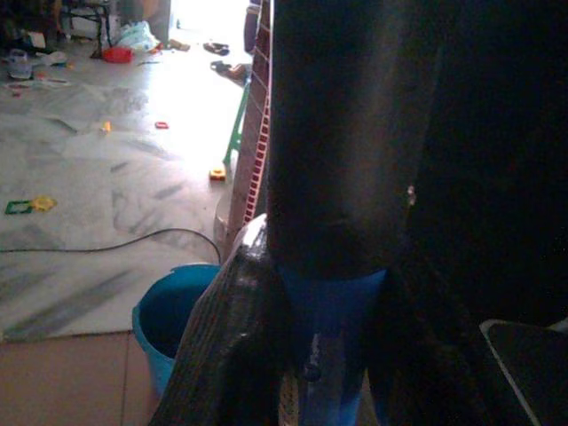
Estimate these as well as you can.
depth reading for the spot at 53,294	100.5 cm
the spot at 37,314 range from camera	94.7 cm
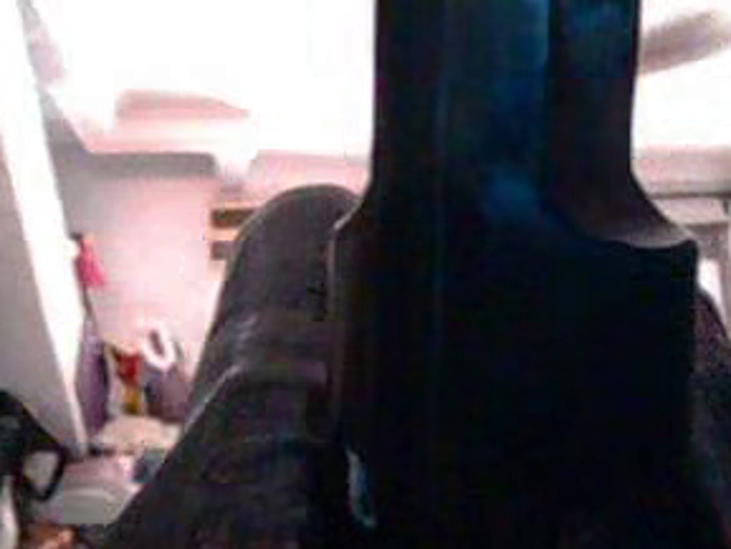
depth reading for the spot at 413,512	5.9 cm
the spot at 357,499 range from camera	6.0 cm
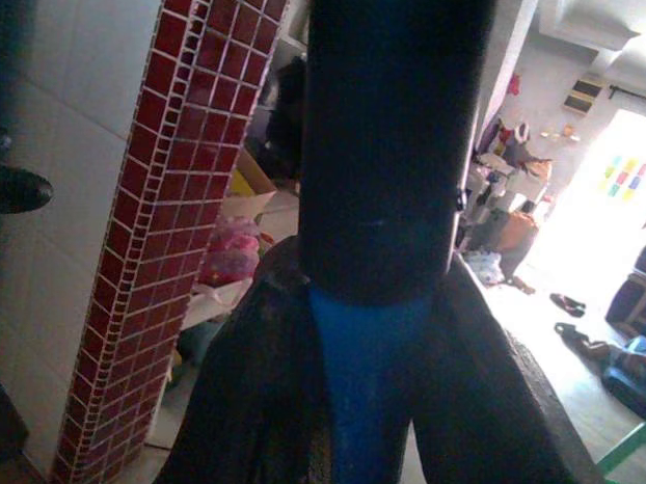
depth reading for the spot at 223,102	62.3 cm
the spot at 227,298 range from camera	99.7 cm
